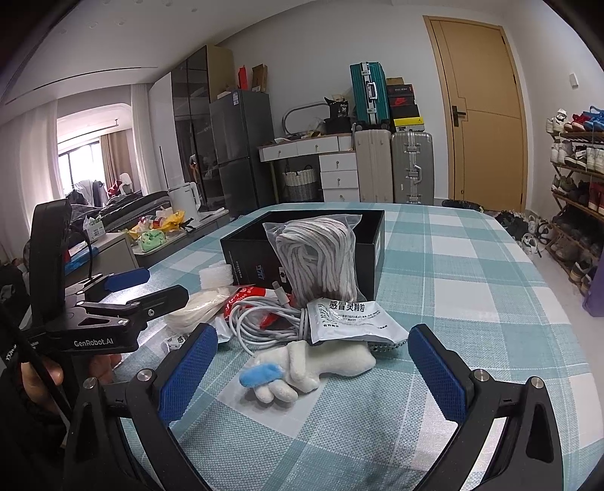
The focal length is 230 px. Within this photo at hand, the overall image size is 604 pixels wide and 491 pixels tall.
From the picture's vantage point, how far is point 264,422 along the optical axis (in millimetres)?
131

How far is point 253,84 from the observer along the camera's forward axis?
2.13m

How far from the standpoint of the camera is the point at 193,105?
2.15m

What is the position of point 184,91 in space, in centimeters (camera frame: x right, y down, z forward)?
(-170.5, -224.6, 207.9)

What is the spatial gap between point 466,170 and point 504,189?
475 mm

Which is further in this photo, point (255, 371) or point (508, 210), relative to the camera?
point (508, 210)

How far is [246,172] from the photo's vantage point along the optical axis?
225.7cm

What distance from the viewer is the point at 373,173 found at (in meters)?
1.80

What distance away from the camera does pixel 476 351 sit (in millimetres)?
154

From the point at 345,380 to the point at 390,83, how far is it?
2.27 meters

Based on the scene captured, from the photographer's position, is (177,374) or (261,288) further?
(261,288)

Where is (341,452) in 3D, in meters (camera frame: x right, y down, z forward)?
(0.017, 0.117, 0.106)

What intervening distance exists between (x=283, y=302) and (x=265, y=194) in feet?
7.83

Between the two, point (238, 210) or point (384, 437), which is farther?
point (238, 210)

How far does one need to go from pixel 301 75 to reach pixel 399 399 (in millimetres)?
2789

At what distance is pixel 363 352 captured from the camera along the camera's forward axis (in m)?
0.16

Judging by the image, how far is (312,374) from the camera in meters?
0.15
